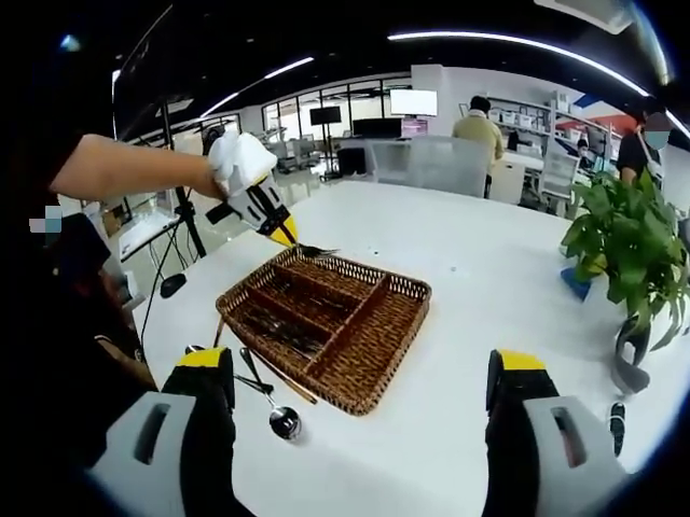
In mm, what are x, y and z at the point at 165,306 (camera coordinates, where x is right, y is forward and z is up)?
(-522, 441, -150)

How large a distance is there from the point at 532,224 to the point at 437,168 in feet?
1.977

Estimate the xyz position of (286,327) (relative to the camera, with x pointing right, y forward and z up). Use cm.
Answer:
(-13.0, 38.4, -13.9)

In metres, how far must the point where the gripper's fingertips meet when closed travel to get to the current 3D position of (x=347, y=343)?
0.245

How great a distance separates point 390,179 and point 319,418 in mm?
1968

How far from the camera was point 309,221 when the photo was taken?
2.585ft

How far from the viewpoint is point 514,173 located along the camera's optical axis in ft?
6.816

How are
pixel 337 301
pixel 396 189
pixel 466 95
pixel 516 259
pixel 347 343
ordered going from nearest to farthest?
1. pixel 347 343
2. pixel 337 301
3. pixel 516 259
4. pixel 396 189
5. pixel 466 95

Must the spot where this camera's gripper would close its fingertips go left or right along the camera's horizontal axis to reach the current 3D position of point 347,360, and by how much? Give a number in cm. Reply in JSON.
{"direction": "left", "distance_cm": 2.7}

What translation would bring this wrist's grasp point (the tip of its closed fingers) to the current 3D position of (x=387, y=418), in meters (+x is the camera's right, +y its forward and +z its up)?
(0.029, 0.116, -0.169)

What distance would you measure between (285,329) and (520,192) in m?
2.863

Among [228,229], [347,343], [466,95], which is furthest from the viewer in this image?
[466,95]

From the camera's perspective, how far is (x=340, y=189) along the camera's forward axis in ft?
3.658

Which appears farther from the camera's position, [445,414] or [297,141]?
[297,141]

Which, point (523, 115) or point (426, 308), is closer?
point (426, 308)

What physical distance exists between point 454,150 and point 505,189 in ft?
5.598

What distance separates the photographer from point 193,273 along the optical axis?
1.869 feet

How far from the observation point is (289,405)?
26.3cm

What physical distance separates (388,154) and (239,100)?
238.02 inches

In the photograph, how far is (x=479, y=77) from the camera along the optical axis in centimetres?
338.2

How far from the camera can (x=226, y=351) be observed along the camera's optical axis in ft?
0.306

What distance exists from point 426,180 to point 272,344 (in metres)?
1.110

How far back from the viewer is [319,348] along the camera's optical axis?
345 millimetres

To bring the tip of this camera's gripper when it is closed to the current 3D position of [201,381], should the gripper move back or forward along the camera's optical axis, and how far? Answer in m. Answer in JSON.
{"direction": "back", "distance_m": 0.064}

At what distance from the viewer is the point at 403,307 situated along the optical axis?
41.7cm

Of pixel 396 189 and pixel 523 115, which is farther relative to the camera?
pixel 523 115

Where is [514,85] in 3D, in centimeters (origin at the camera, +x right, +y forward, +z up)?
(339.8, 301.8, 359.5)
